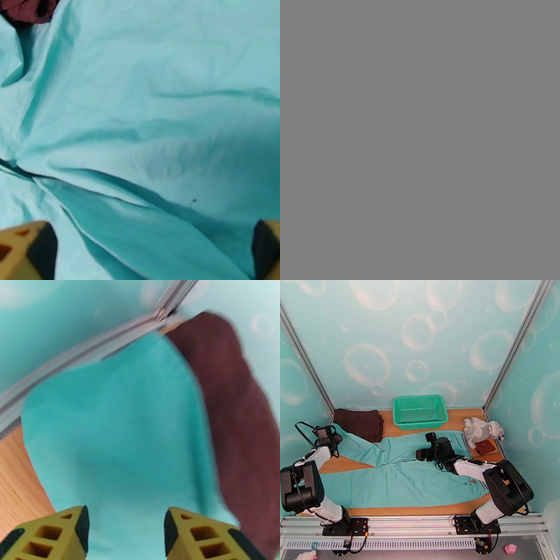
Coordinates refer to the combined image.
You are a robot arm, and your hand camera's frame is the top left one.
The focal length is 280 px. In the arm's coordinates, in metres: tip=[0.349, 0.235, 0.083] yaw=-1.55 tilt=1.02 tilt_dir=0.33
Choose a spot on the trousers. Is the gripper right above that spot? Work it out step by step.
Trousers: at (201, 91)
Spot straight below the gripper: (213, 231)
Offset right in the image: about -0.001 m
Offset up in the image: about 0.089 m
Image right, in the arm's axes = (cos(yaw), sin(yaw)) = (cos(-1.55), sin(-1.55)) = (0.021, -1.000)
Image up, in the arm's axes = (-sin(yaw), cos(yaw)) = (1.000, 0.021)
Move = offset right * image right + offset up * image up = -0.001 * (0.021, -1.000) + 0.089 * (1.000, 0.021) = (0.089, 0.003) m
New position = tip + move = (0.349, 0.235) + (0.089, 0.003) = (0.438, 0.238) m
Length of the move = sqrt(0.089^2 + 0.003^2) = 0.089 m
Lined up (within 0.02 m)? 0.089 >= 0.02, so no
